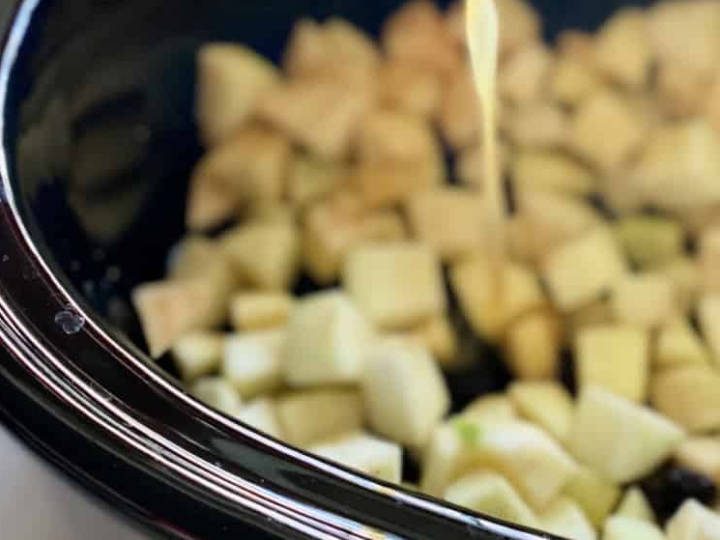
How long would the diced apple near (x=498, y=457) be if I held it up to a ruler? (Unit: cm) I make the diced apple near (x=498, y=457) about 3.2 centimeters.
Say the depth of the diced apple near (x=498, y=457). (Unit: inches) Maybe 15.4 inches.
